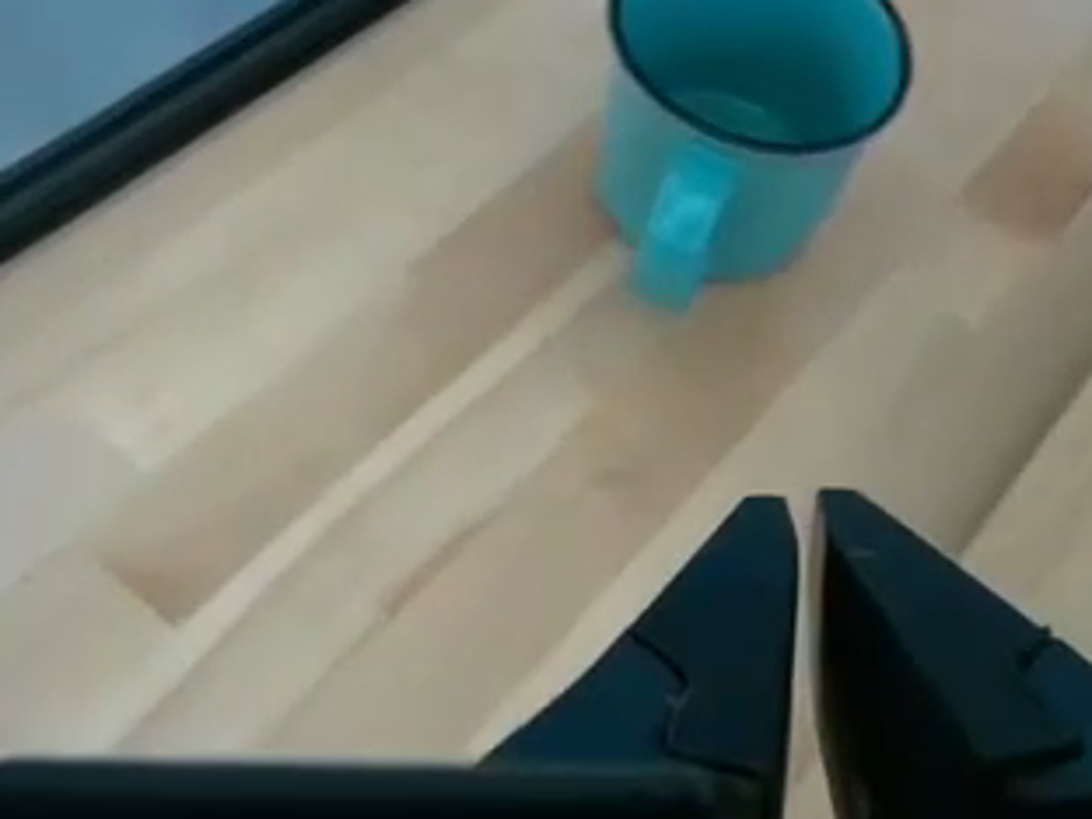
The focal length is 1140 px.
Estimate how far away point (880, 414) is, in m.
0.45
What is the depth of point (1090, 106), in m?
0.57
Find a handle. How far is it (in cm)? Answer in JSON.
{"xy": [701, 173], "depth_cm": 38.8}
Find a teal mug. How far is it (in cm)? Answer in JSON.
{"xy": [754, 26], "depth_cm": 46.9}
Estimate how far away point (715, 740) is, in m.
0.06
